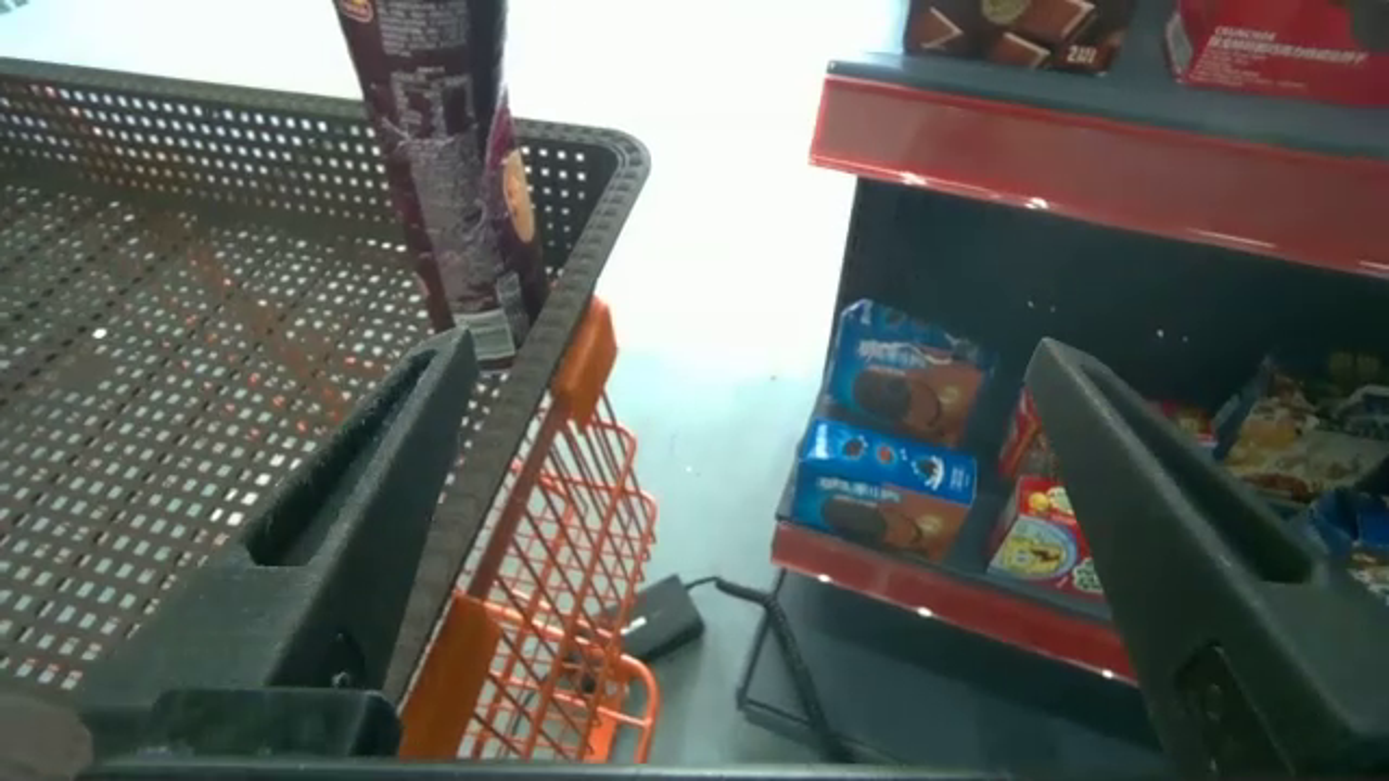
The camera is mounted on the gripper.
The red box at 1270,46 is the target; the vertical direction the cookie box at 884,487 needs to travel in the image is up.
If the red box at 1270,46 were picked up and set down at the cookie box at 884,487, it would have traveled across the image to the left.
Along the camera's depth axis, the cookie box at 884,487 relative to the red box at 1270,46 is farther.
